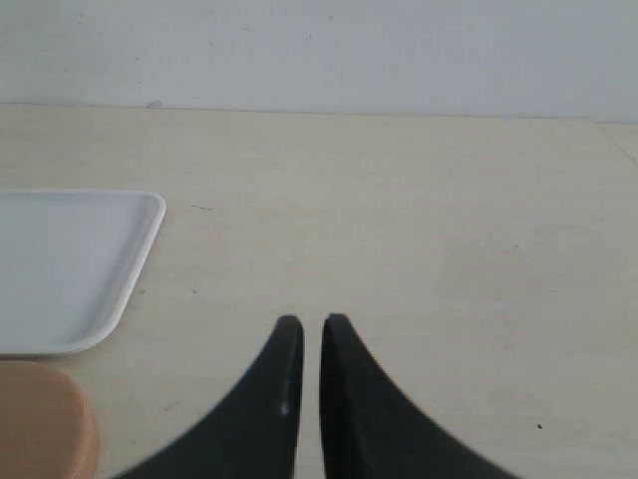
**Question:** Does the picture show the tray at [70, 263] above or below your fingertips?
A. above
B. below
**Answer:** A

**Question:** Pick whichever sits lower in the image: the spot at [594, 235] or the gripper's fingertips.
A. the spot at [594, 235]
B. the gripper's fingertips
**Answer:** B

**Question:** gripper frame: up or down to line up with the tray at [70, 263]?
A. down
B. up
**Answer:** A

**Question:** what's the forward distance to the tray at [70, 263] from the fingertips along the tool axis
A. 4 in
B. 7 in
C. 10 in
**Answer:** C

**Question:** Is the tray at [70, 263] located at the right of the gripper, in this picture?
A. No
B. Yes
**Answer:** A

